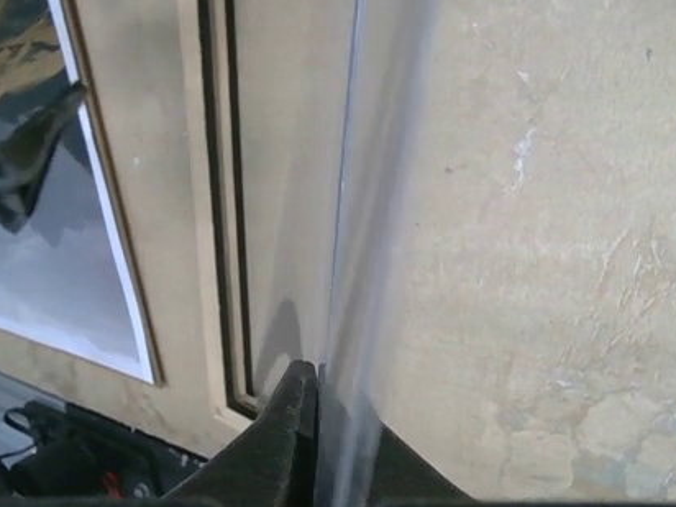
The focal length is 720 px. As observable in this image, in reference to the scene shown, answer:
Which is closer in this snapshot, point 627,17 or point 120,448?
point 627,17

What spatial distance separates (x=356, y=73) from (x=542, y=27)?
0.09 meters

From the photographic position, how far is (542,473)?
0.34 metres

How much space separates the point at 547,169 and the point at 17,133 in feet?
0.77

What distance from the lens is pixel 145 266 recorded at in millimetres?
486

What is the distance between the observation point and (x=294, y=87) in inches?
13.96

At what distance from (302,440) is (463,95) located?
0.23 meters

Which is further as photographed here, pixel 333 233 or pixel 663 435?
pixel 333 233

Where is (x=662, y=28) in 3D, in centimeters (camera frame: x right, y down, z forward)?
(10.9, -7.5, 24.6)

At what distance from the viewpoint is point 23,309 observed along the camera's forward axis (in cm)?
62.8

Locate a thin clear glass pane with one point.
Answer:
(358, 141)

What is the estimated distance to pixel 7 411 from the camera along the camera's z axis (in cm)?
69.1

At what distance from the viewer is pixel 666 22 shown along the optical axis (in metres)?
0.24

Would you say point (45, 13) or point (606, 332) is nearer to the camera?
point (606, 332)

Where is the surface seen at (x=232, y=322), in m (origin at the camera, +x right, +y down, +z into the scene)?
(-0.067, 0.044, 0.447)

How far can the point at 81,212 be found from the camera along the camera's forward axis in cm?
51.2

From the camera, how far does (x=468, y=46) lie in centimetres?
29.1

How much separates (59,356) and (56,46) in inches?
11.18
